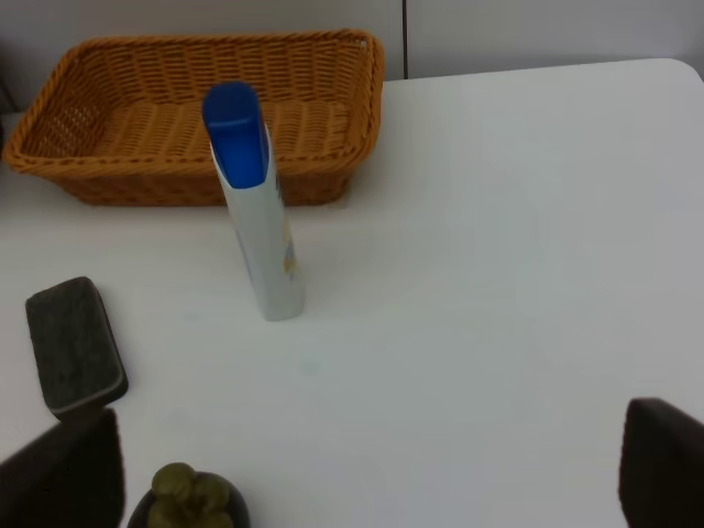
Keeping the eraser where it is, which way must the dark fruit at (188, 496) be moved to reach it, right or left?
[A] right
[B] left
[B] left
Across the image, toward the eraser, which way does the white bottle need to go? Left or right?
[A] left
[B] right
[A] left
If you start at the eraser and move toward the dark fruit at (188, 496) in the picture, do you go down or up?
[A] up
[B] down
[B] down
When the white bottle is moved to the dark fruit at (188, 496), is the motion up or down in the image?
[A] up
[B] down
[B] down
